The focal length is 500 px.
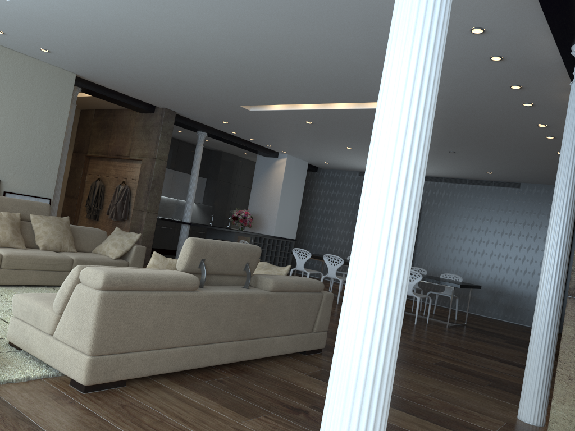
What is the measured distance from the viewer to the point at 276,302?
4117mm

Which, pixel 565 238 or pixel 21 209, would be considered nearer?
pixel 565 238

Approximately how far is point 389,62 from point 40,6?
5.10 meters

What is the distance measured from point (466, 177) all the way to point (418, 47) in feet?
34.8

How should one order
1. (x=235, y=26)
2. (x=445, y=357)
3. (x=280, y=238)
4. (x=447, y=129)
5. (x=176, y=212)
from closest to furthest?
(x=235, y=26) < (x=445, y=357) < (x=447, y=129) < (x=280, y=238) < (x=176, y=212)

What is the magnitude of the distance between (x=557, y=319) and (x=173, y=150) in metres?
10.7

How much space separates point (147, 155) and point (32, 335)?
6596 millimetres

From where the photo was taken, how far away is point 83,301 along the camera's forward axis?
290 centimetres

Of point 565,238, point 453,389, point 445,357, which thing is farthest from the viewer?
point 445,357

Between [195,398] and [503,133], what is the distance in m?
5.92

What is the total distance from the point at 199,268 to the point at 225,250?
258 mm

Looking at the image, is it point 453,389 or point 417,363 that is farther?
point 417,363

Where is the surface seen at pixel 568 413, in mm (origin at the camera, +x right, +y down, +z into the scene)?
(1618, 1140, 2867)

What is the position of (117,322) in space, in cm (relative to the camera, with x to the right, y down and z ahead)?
(-100, 63, 292)

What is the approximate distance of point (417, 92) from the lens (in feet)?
4.51

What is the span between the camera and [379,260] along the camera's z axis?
1.36 meters

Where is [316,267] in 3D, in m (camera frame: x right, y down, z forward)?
(0.79, 1.42, 13.61)

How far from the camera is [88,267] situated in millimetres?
2954

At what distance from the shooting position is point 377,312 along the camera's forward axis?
1.35 metres

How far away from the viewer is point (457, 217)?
37.7 feet

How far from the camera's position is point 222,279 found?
396cm

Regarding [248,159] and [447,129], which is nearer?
[447,129]

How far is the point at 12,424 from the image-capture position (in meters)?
2.32
